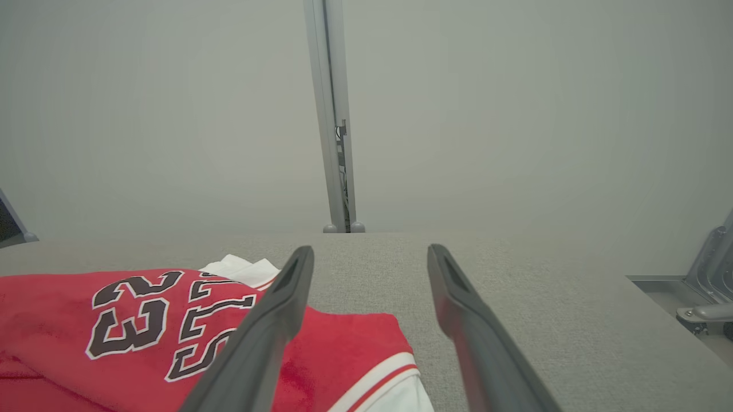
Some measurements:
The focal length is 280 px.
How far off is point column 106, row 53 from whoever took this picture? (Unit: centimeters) Roughly 61 cm.
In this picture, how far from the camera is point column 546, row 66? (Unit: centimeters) Roughly 57 cm.
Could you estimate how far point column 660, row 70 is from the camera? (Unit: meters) Roughly 0.55 m.
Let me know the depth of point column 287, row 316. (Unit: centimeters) Roughly 8 cm.
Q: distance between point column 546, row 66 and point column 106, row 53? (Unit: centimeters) Roughly 95 cm.
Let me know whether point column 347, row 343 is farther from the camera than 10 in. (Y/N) N.
